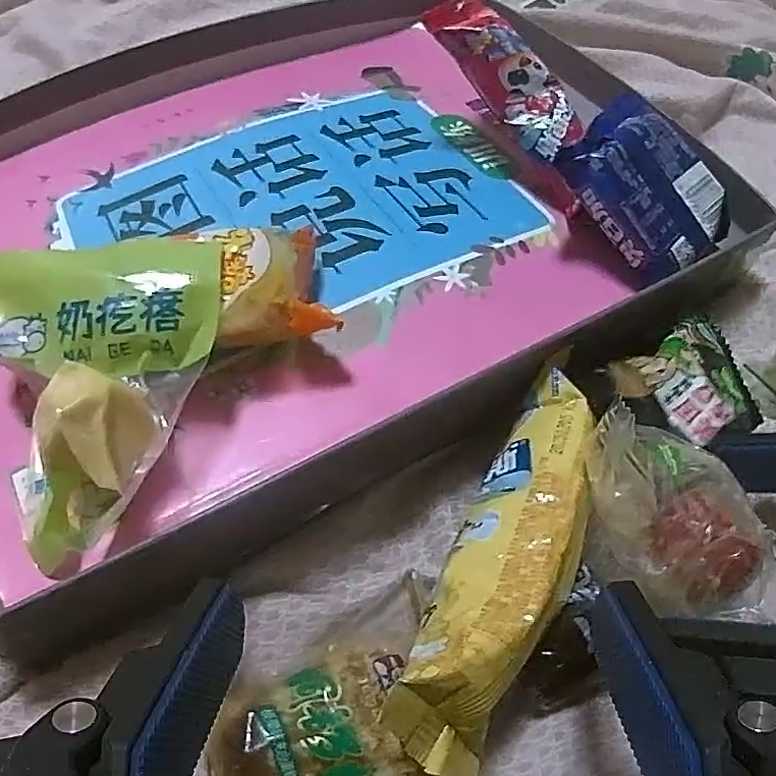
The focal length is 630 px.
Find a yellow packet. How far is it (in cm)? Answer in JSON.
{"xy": [513, 562], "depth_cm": 13.3}
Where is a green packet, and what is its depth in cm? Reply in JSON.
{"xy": [140, 305], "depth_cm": 15.3}
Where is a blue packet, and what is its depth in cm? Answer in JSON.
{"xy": [638, 176], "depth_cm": 19.8}
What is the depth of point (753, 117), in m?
0.31
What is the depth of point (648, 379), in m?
0.18
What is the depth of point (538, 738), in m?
0.14
